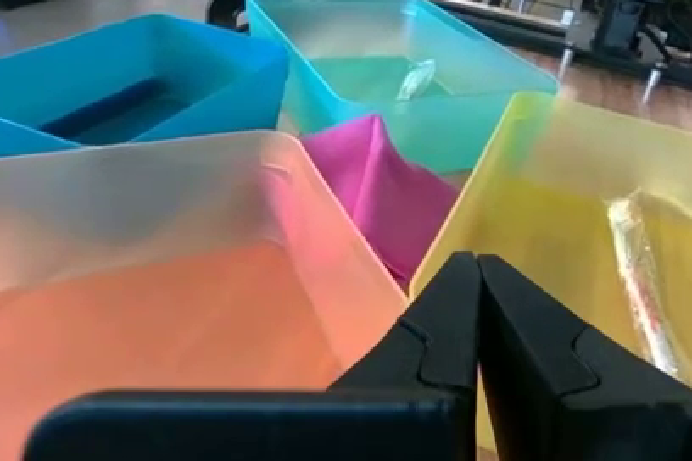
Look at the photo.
Input: Checking: how far is the orange bin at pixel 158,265 from my camera right now? No need to be exact.
Output: 0.32 m.
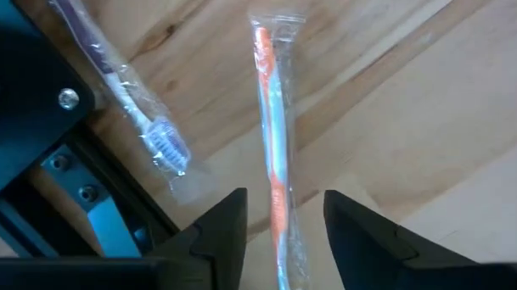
Input: Checking: how far is the toothbrush at pixel 271,97 from my camera right now? No need to be exact.
Output: 0.14 m.
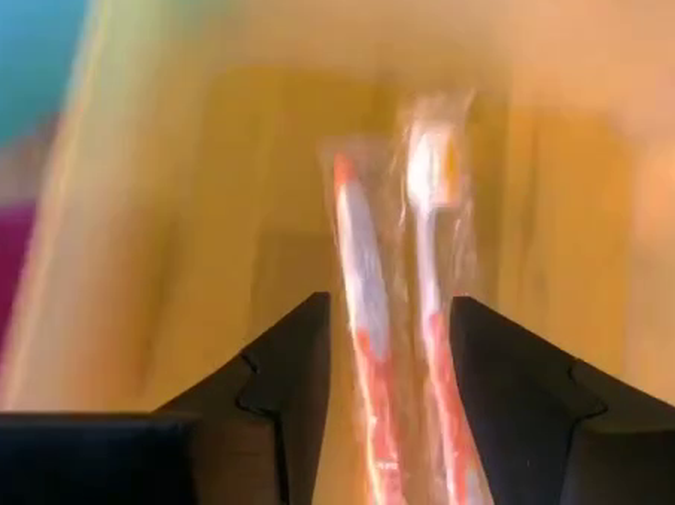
Input: Checking: how far is the toothbrush at pixel 367,301 from my camera right now? No need to be exact.
Output: 0.15 m.
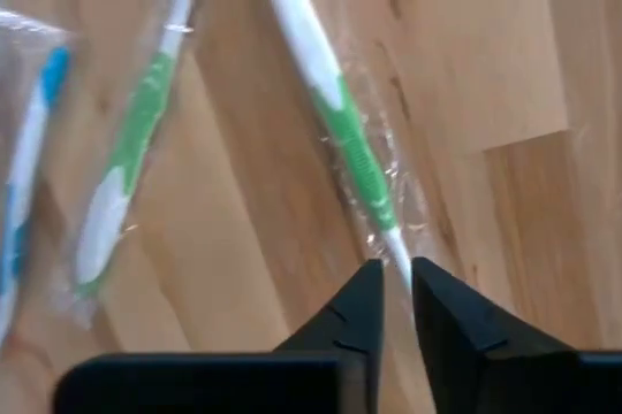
Input: Checking: how far is the blue-accented toothbrush at pixel 30,139 from my camera right now? No need to be exact.
Output: 0.16 m.
